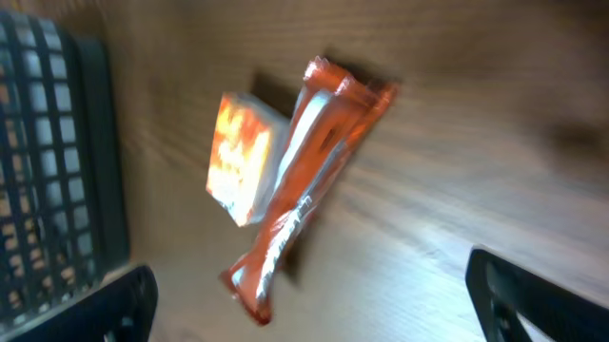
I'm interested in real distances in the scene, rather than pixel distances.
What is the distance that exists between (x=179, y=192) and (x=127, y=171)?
5.10 inches

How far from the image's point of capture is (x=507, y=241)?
0.431ft

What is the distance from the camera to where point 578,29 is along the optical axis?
0.353ft

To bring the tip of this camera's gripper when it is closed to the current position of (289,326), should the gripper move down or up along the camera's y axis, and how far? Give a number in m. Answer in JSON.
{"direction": "down", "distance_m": 0.084}

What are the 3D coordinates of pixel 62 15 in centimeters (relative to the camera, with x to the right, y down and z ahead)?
(-36.1, -23.3, 46.2)

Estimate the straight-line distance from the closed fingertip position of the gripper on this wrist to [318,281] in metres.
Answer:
0.119

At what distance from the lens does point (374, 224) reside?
17.3cm

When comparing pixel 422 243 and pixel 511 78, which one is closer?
pixel 511 78

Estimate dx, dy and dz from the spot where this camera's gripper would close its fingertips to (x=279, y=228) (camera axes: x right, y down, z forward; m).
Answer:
(-0.012, -0.003, 0.071)

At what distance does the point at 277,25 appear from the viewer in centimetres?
19.6

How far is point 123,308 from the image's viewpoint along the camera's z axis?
0.258 ft

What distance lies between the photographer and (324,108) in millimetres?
158

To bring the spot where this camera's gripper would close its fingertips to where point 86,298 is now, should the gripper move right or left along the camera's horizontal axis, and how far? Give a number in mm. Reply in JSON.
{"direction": "left", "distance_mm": 50}

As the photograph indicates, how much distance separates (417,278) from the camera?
0.527 ft

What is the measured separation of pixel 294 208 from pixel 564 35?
5.12 inches

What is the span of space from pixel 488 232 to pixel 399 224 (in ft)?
0.136

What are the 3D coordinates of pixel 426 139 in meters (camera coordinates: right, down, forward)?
(0.060, -0.015, 0.147)

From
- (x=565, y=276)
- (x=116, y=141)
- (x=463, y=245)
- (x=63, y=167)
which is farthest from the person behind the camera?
(x=116, y=141)

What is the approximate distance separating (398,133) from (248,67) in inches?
4.69

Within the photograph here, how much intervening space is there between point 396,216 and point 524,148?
0.215 feet

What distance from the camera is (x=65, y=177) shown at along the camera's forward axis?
36.1cm

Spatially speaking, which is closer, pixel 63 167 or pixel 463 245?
pixel 463 245

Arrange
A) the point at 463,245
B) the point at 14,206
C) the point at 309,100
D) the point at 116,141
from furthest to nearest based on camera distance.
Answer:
1. the point at 116,141
2. the point at 14,206
3. the point at 309,100
4. the point at 463,245

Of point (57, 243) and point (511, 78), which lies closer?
point (511, 78)

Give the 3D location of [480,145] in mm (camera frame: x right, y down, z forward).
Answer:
(77, -10, 133)

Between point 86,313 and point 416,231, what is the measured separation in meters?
0.139

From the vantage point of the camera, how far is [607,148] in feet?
0.352
